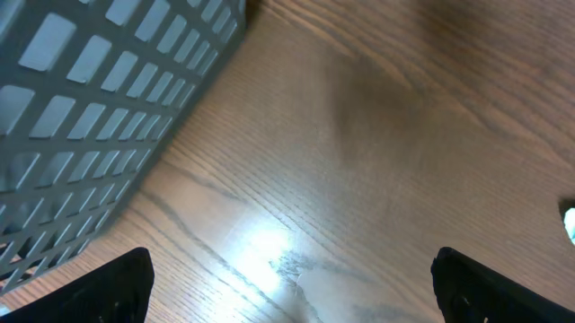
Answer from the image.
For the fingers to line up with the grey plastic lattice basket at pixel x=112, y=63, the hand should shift 0.10 metres to the left.
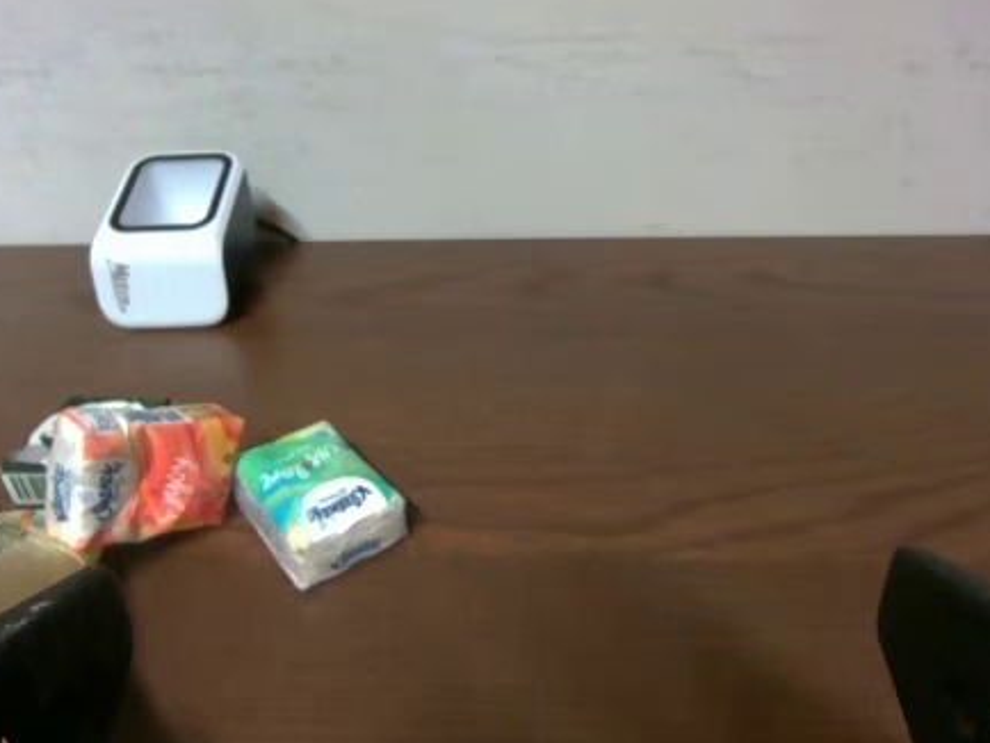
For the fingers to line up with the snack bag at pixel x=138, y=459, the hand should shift 0.15 metres to the left.
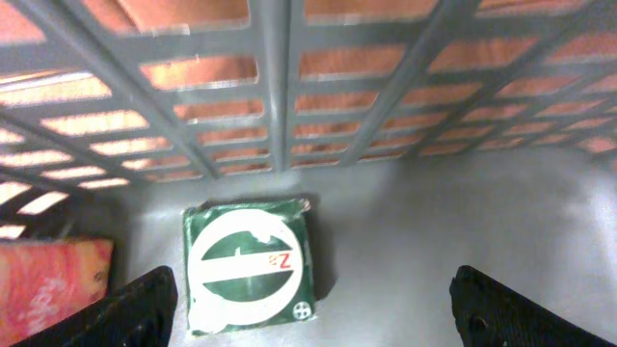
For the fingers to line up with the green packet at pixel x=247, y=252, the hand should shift 0.03 metres to the left.
